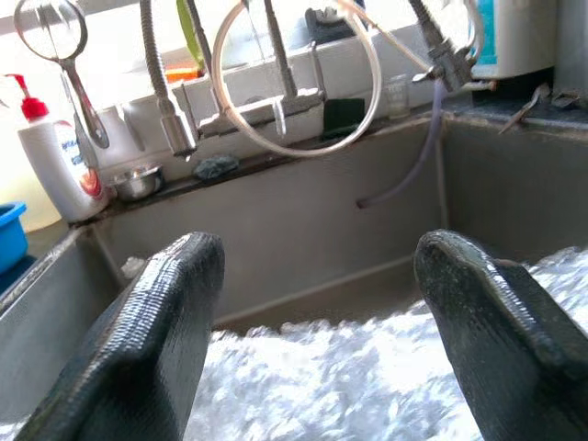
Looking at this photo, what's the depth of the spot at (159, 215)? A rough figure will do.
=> Approximately 52 centimetres
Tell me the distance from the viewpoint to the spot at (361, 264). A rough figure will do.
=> Approximately 61 centimetres
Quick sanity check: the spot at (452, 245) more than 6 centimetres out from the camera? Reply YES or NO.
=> YES
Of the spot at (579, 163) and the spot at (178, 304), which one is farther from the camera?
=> The spot at (579, 163)
